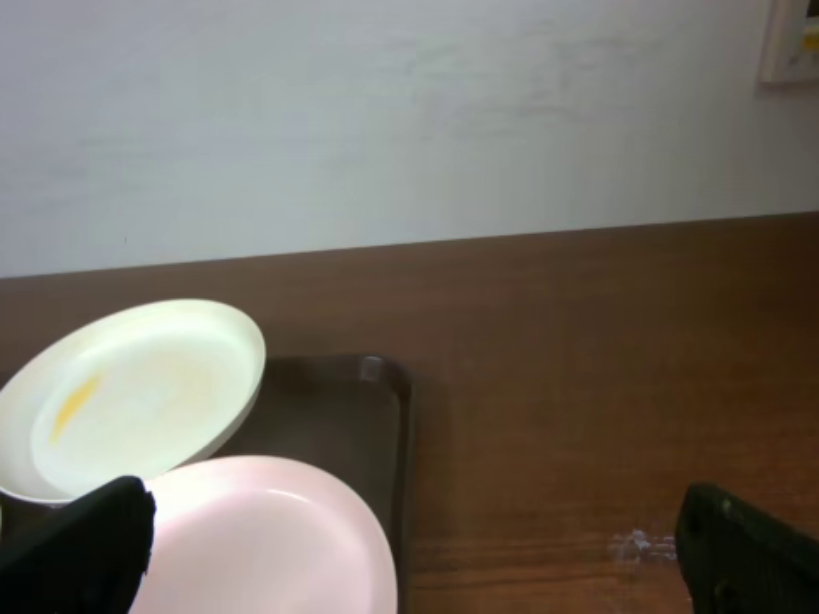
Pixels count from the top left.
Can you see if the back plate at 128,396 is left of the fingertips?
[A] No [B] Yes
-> B
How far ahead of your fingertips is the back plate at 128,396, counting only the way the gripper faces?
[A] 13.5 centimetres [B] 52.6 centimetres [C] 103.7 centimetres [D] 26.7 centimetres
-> D
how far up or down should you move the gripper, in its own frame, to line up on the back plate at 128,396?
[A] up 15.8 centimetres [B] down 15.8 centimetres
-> B
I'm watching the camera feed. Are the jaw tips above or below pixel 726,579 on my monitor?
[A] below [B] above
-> B
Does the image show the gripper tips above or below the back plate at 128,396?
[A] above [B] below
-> B
